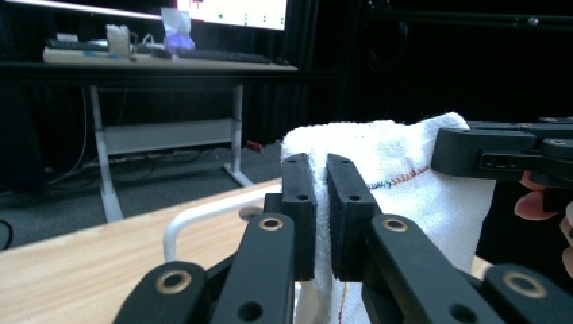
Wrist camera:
I need to know: is the cloth at (418, 182) nearer the camera than the point at (443, 304) is? (Y/N)
N
What is the distance between the camera and the point at (334, 166)? Use cm. Tell me briefly.
It's roughly 10.0 centimeters from the lens.
Along the viewing direction, how far away is the point at (170, 66)? Use cm. Tell me briefly.
101.4 centimeters, roughly.
